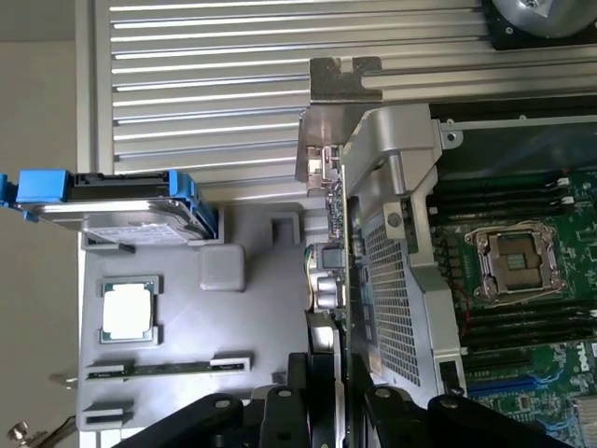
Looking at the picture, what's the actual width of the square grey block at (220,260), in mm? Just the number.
27
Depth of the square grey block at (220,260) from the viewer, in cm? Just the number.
23.2
